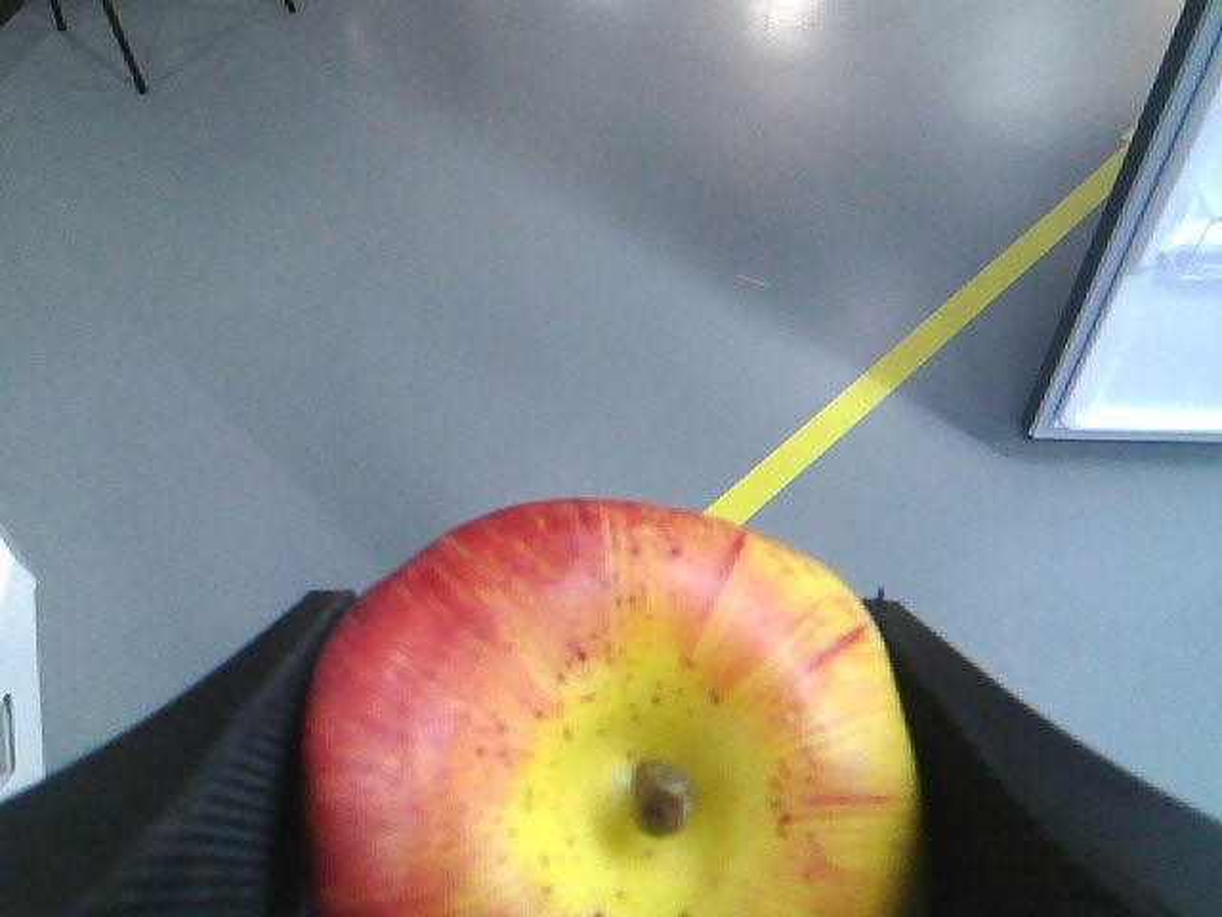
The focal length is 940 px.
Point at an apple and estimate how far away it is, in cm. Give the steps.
Position in the image: (608, 707)
Edge pixels: (308, 707), (900, 707)
Size in the image = 900 − 308 = 592 px
True size ≈ 6.0 cm
Distance from the camera = focal length × true size ÷ size in the image = 940 × 6.0 ÷ 592 = 9.5 cm
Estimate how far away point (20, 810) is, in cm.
7.2
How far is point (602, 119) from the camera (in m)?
2.048
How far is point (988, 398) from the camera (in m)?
1.456
